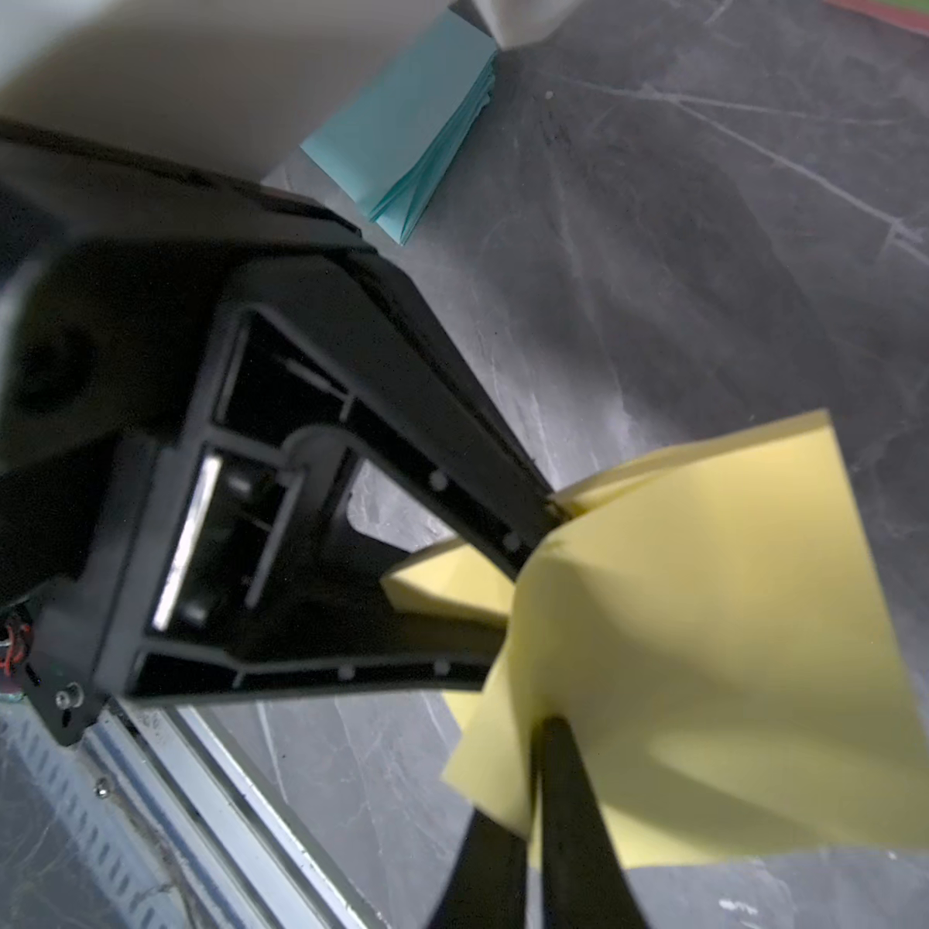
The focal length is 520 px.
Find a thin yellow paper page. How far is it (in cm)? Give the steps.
Position in the image: (704, 630)
Edges: (608, 499), (716, 860)
Apparent size = √((716 - 608)² + (860 - 499)²) = 377 px
Real size ≈ 6.8 cm
Depth = focal length · real size / apparent size = 520 · 6.8 / 377 = 9.4 cm
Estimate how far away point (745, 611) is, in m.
0.083
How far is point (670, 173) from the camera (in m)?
0.177
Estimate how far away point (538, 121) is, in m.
0.193
